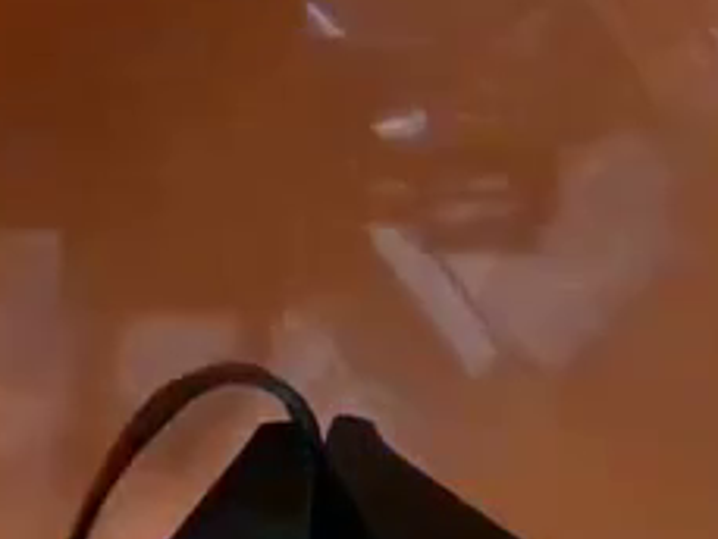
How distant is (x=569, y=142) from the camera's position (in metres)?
0.133

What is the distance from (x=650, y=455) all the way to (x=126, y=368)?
0.239 ft

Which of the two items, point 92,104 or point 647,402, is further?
point 647,402

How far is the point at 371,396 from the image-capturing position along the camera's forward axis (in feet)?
0.445

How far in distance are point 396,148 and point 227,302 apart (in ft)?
0.094

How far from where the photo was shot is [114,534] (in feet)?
0.441

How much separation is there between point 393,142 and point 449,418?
38mm

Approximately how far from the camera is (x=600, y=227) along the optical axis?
136 mm

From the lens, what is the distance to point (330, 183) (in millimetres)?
128

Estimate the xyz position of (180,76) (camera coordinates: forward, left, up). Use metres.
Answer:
(0.122, 0.022, 0.023)

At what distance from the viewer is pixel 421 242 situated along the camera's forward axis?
5.20 inches

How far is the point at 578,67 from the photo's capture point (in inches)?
5.16

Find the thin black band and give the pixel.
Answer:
(158,424)

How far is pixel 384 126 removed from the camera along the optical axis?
0.128 meters

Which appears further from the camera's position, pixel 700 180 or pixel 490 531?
pixel 700 180

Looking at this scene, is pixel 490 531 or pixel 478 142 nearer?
pixel 490 531

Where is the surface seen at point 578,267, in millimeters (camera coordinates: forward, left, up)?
(137, -28, 0)

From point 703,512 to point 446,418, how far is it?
0.135ft
